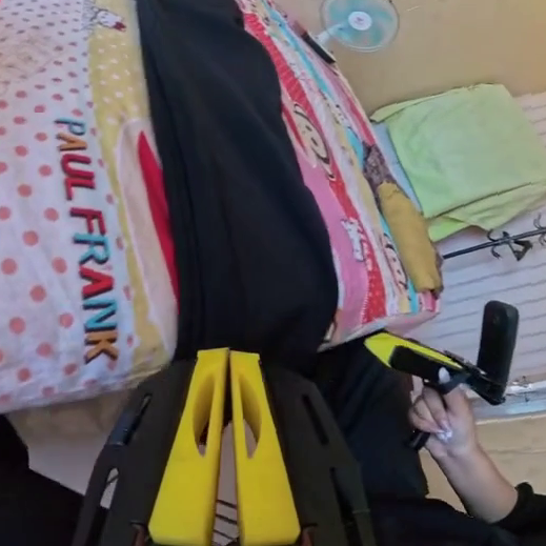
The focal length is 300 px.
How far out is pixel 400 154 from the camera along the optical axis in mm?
2216

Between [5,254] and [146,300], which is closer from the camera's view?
[5,254]

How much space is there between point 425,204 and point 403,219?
4.668 ft

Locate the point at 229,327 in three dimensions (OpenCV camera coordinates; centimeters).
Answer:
(-4.0, 5.0, 27.2)

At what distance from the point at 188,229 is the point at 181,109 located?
14.3cm

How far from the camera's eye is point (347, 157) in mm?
869

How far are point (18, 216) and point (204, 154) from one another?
0.603ft

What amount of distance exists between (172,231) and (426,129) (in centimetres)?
254.0

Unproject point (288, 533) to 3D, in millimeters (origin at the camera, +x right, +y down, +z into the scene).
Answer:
(6, 56, 48)

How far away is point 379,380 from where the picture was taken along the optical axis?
562mm

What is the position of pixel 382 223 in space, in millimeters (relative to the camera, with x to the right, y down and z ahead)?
(335, -163, 909)

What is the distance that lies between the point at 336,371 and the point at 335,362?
22 mm

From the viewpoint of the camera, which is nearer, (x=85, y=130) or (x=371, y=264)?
(x=85, y=130)

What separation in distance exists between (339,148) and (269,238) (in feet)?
2.057

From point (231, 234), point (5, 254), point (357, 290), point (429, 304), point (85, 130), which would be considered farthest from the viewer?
point (429, 304)

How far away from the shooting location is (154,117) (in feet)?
0.915

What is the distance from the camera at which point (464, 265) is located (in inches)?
91.51

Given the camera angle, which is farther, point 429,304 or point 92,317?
point 429,304

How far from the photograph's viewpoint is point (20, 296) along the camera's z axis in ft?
0.447

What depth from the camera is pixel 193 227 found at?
257 mm

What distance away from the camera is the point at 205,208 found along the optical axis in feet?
0.879

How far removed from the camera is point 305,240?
0.376m

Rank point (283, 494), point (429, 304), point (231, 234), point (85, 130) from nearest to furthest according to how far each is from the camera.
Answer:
1. point (283, 494)
2. point (85, 130)
3. point (231, 234)
4. point (429, 304)
